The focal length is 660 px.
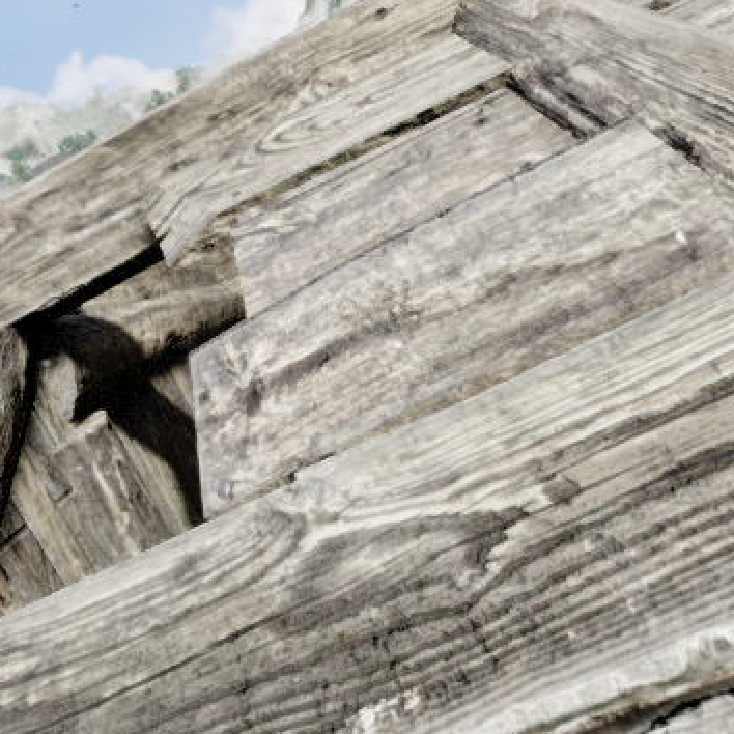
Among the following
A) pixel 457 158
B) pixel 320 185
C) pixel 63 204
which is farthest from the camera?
pixel 63 204

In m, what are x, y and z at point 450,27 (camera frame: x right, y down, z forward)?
(0.30, -1.17, 2.52)

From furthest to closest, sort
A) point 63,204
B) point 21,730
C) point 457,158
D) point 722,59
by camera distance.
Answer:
1. point 63,204
2. point 457,158
3. point 722,59
4. point 21,730

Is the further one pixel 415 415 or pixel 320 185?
pixel 320 185

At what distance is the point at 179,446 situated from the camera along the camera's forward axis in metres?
4.18

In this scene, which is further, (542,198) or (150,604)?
(542,198)

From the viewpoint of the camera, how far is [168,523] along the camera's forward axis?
3.49m

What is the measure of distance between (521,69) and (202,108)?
1.18 meters

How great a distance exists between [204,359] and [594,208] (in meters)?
0.94

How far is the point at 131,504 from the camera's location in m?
2.85

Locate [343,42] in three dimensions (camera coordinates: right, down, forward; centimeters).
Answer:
(-9, -113, 253)

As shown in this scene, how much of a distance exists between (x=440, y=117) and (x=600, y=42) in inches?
19.5

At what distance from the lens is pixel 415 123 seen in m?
2.12

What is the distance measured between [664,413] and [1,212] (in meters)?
2.55

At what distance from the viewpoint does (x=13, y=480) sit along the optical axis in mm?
2379

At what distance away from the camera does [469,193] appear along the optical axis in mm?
1739

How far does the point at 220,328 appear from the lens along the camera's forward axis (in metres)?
6.43

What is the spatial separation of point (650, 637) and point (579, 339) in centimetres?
57

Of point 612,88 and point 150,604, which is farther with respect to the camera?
point 612,88

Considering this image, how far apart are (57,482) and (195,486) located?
1.53 metres

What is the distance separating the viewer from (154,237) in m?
2.64

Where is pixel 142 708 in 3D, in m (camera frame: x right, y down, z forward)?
(-0.36, 0.54, 0.99)

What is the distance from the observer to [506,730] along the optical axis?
76cm
